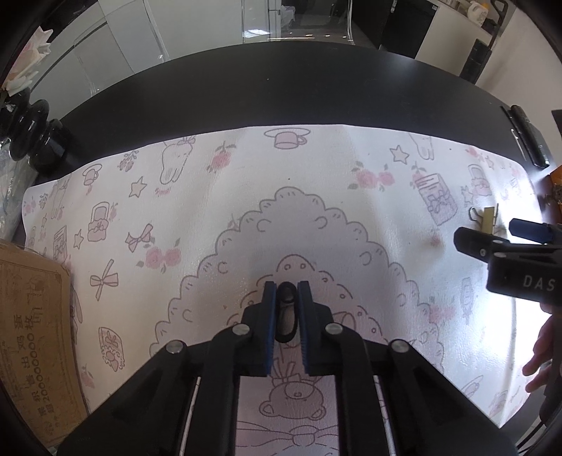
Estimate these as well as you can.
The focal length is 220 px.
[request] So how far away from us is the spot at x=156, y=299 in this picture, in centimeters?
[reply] Close to 12.4 cm.
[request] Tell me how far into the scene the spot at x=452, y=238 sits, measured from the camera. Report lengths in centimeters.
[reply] 13.8 cm or so.
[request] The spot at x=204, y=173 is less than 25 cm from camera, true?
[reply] yes
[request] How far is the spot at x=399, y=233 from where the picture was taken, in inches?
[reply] 5.5 in or so.
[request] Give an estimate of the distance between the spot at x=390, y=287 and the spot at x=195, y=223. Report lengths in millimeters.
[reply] Around 139 mm, point to point.
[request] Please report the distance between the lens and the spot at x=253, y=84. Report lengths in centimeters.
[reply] Somewhere near 17.5 cm.
